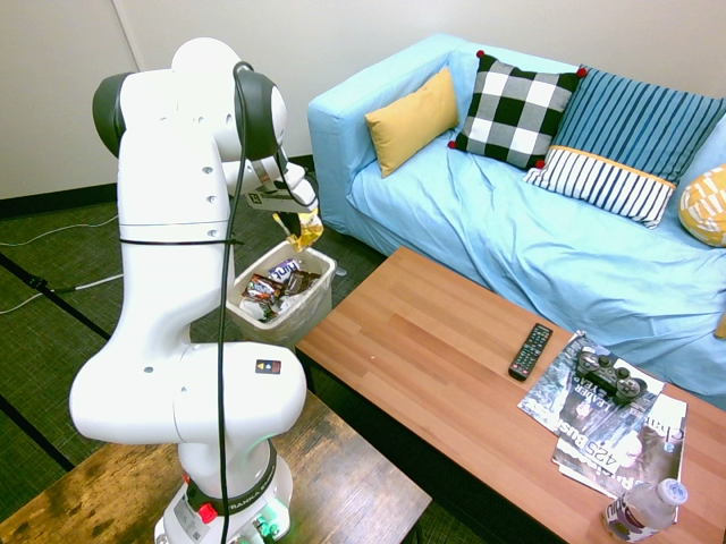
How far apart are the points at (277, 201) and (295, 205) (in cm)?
5.4
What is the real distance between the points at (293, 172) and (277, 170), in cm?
10.8
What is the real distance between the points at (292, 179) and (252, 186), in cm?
11.6
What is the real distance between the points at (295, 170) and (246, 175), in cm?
15.6
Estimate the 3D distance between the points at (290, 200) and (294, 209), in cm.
2.7
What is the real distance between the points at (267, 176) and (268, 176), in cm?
0.2
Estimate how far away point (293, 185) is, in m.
0.992
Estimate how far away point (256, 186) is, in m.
0.913
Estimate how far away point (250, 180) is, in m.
0.892
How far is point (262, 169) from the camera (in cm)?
88.8
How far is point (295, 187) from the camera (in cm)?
100.1
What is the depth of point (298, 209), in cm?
105.7
